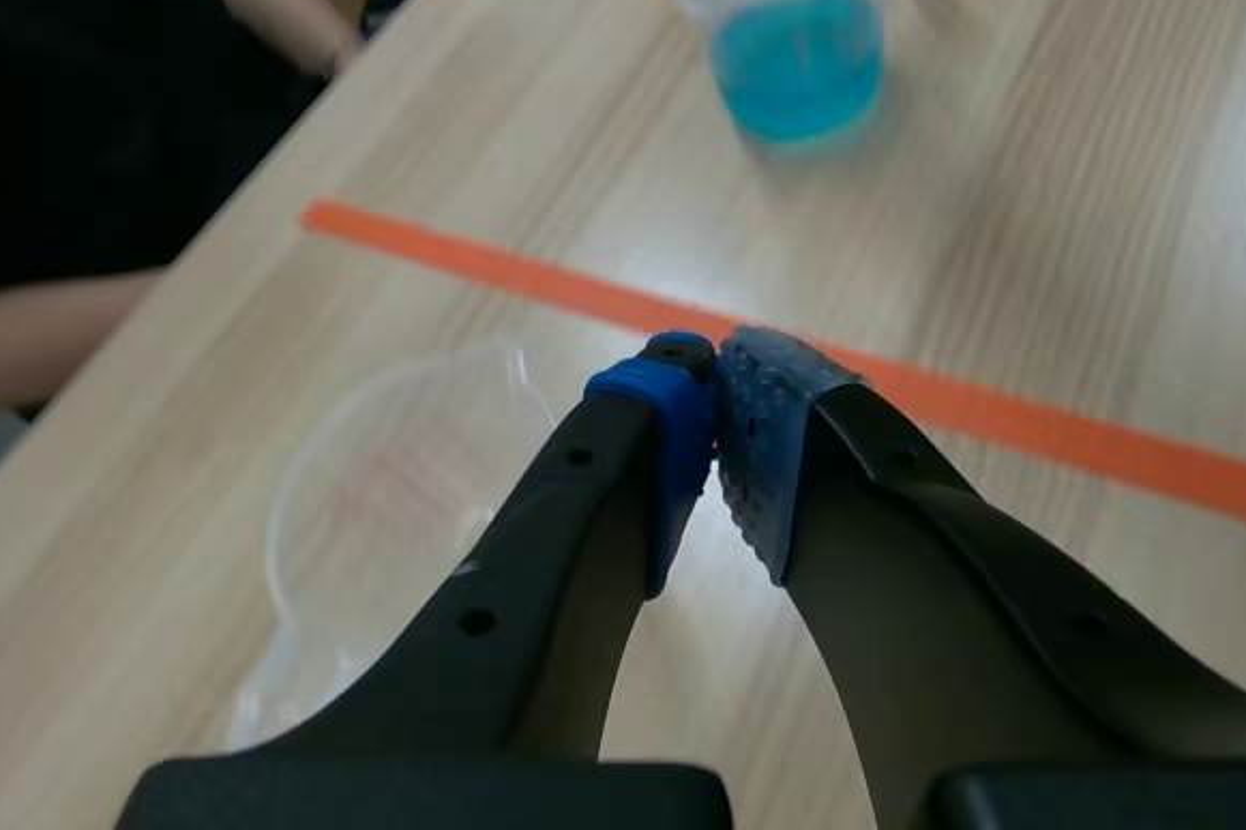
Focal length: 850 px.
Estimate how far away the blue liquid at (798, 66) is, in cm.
36.6
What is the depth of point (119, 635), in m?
0.347
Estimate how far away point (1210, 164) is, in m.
0.321
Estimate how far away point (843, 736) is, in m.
0.250
